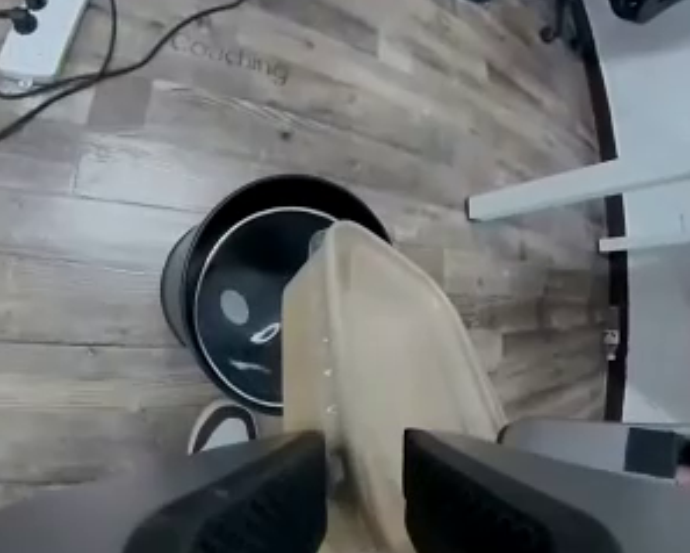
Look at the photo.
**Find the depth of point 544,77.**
1.192 m

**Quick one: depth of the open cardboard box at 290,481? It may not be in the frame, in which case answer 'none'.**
none

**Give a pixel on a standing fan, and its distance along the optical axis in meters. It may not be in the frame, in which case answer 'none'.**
none

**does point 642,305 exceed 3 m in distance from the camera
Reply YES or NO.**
NO

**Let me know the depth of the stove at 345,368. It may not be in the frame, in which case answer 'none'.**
none

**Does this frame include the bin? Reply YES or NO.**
YES

